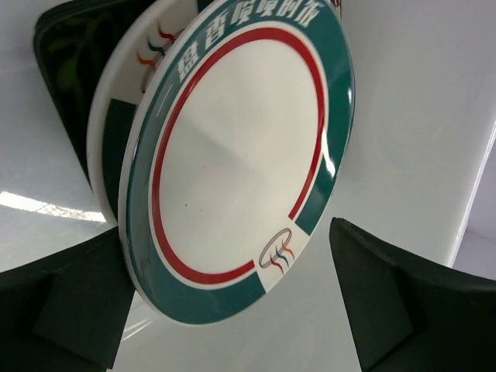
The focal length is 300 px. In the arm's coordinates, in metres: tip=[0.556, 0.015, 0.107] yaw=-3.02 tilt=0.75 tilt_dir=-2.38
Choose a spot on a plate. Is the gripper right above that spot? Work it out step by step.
Plate: at (238, 139)
Where the gripper would land: (208, 200)
Error right in the image ≈ 0.024 m
Error up in the image ≈ 0.029 m
Image right, in the arm's axes = (cos(yaw), sin(yaw)) = (cos(-3.02), sin(-3.02)) = (-0.993, -0.121)
Image up, in the arm's axes = (-sin(yaw), cos(yaw)) = (0.121, -0.993)
Move = error right × image right + error up × image up = 0.024 × (-0.993, -0.121) + 0.029 × (0.121, -0.993) = (-0.020, -0.032) m
New position = tip + move = (0.556, 0.015) + (-0.020, -0.032) = (0.536, -0.017) m
Distance to move = √((-0.020)² + (-0.032)²) = 0.038 m
Lined up (within 0.02 m)? 0.038 ≥ 0.02, so no
